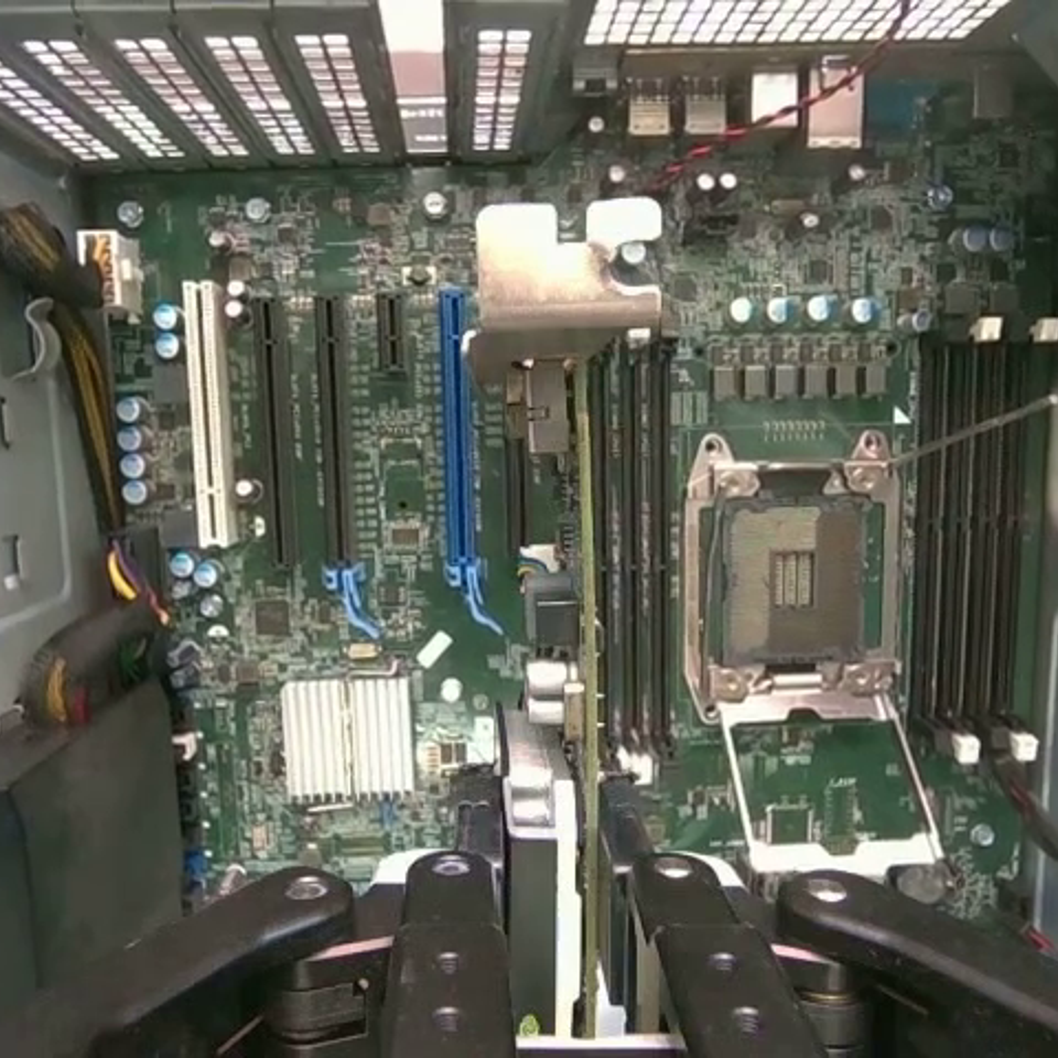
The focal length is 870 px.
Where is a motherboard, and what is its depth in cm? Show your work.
Location: (364, 512)
Edge pixels: (129, 484), (1037, 502)
Size in pixels = sqrt((1037 - 129)^2 + (502 - 484)^2) = 908 px
True size ≈ 31.5 cm
Depth = focal length * true size / size in pixels = 870 * 31.5 / 908 = 30.2 cm
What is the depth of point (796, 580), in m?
0.305
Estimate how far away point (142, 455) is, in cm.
29.1
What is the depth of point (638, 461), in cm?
29.7
